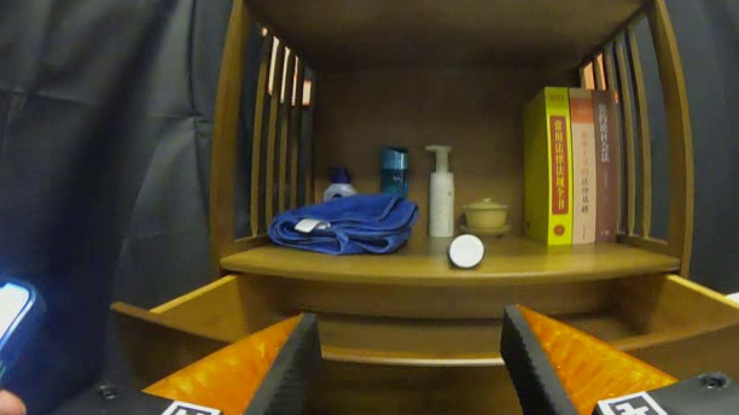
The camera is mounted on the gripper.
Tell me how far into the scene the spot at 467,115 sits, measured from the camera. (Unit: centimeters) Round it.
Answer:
roughly 80 cm
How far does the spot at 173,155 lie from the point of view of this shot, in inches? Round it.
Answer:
roughly 44 in
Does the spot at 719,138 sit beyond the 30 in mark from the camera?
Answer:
yes
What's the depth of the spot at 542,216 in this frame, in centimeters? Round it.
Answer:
roughly 64 cm
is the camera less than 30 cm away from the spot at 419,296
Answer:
no
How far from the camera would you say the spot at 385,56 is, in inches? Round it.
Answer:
roughly 29 in
